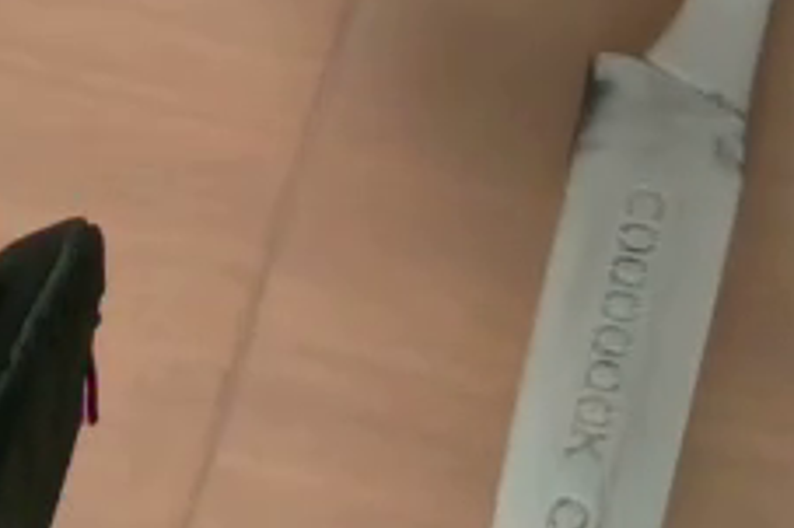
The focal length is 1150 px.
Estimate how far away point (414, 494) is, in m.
0.300
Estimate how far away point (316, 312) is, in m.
0.314
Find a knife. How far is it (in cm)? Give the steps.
Pixel: (659, 326)
Opposite edges: (572, 171), (735, 209)
Size in the image = √((735 − 572)² + (209 − 171)²) = 167 px
Real size ≈ 4.3 cm
Depth = focal length × real size ÷ size in the image = 1150 × 4.3 ÷ 167 = 29.6 cm
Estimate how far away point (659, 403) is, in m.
0.285
